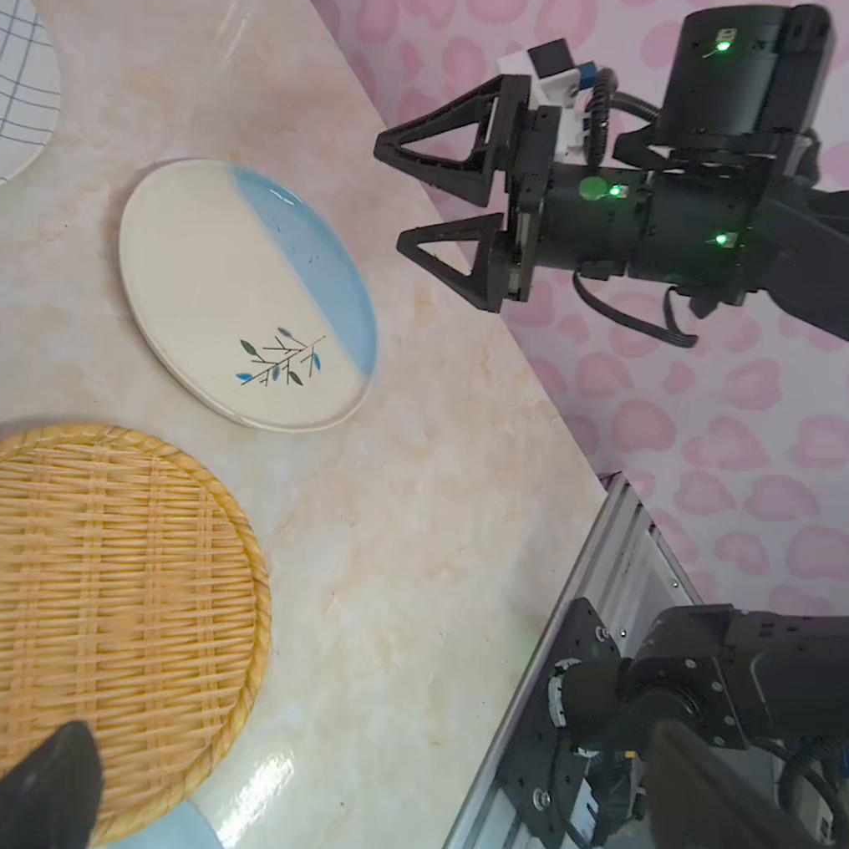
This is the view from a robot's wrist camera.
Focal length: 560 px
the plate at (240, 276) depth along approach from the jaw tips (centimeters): 36
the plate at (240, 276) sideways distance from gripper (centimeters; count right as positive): -9
